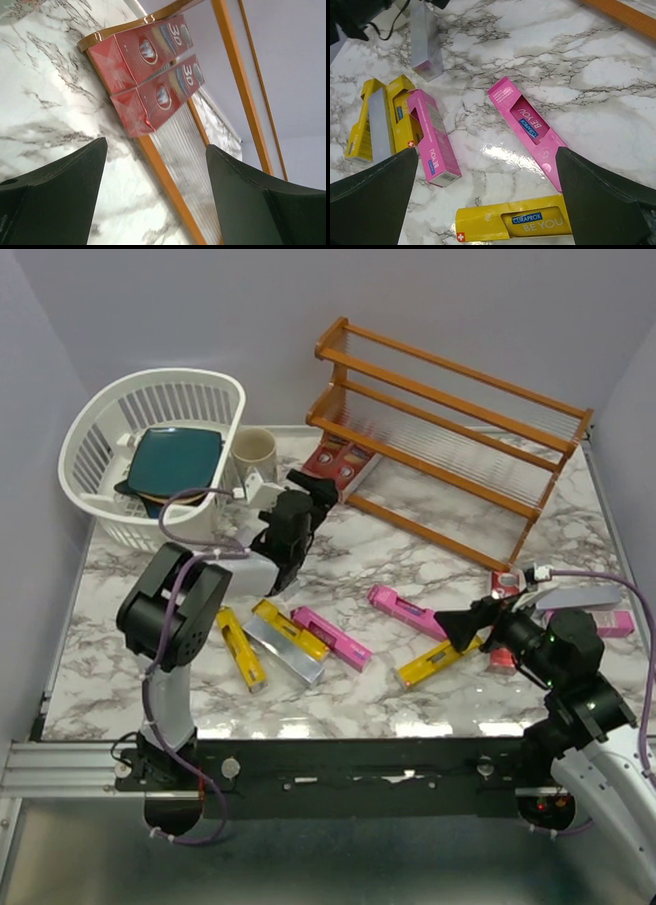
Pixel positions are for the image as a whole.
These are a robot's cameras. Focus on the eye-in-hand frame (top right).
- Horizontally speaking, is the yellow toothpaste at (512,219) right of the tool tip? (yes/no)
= Yes.
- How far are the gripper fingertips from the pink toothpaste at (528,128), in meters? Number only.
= 0.148
